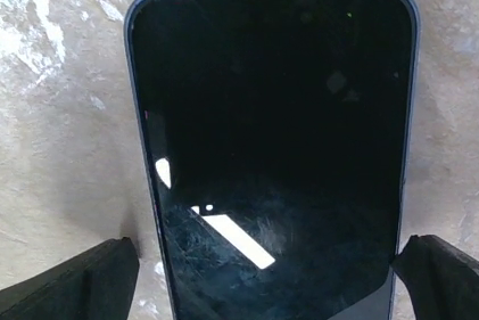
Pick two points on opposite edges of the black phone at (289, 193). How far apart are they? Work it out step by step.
Real size ~ 7.1 cm
Edges: (152, 198), (402, 190)
Size in the image = sqrt((402 - 152)**2 + (198 - 190)**2) = 250 px
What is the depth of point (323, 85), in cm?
12.7
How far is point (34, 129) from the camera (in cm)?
13.2
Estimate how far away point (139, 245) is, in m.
0.15
